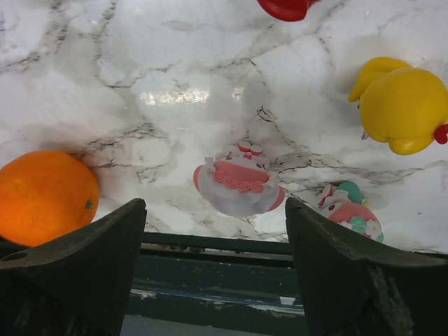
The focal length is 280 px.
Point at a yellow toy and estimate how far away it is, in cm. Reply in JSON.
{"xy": [403, 98], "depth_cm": 12.3}
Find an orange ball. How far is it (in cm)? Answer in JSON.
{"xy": [49, 189], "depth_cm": 19.4}
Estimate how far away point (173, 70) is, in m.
0.185
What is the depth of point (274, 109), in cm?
18.6
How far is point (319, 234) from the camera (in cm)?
9.5
